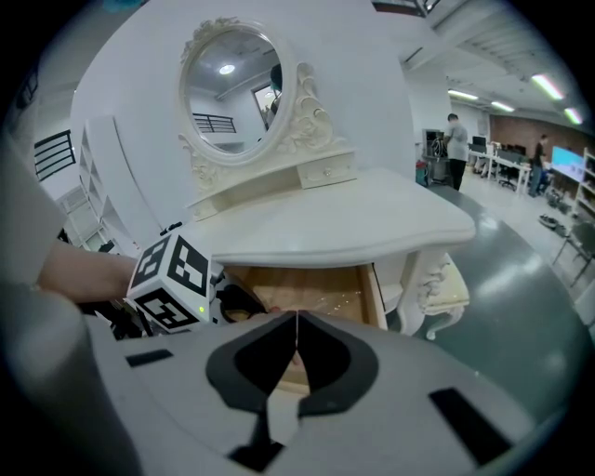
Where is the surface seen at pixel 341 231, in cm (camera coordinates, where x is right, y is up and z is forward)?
(5.8, 1.1, 18.6)

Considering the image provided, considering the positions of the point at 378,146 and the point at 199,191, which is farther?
the point at 199,191

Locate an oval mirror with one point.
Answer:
(233, 94)

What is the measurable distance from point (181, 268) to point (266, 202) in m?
0.370

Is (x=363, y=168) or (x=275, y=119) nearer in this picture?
(x=275, y=119)

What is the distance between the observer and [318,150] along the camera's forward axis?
0.441 metres

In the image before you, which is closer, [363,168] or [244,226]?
[244,226]

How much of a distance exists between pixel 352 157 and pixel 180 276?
44.1 cm

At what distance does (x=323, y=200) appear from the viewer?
0.307 metres

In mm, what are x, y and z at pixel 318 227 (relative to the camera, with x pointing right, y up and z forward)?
(30, 20, 216)

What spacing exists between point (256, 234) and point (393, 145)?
582mm

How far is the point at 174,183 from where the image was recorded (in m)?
0.626

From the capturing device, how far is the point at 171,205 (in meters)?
0.723

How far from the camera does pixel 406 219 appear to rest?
16.2 centimetres

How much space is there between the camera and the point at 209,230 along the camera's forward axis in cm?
40.3

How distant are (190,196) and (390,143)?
1.003m

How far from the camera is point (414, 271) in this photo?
192mm

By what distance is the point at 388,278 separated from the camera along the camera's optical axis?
23.1cm
